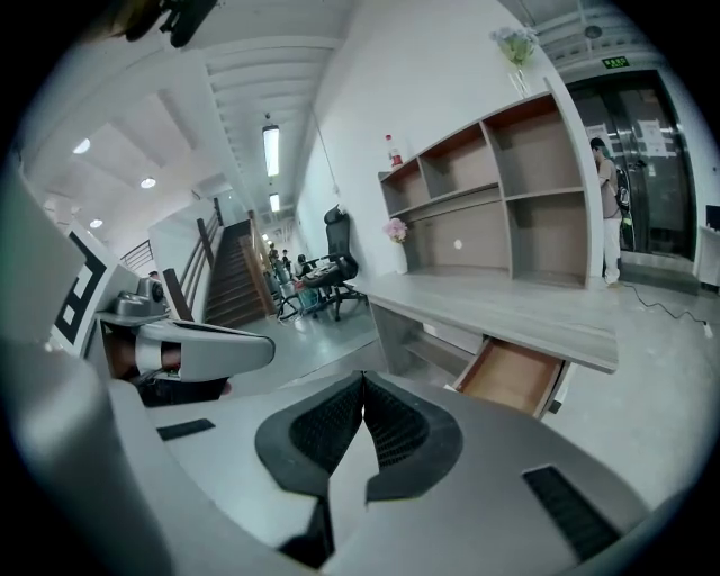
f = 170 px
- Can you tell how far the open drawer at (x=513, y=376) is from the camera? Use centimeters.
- 30.6 cm
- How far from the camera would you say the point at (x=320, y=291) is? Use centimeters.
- 224.5 cm
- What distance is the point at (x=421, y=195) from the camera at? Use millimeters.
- 815 mm
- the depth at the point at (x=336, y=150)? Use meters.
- 1.377 m
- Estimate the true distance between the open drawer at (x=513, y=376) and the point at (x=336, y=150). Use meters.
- 2.048 m
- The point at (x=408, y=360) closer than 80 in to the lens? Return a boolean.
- true
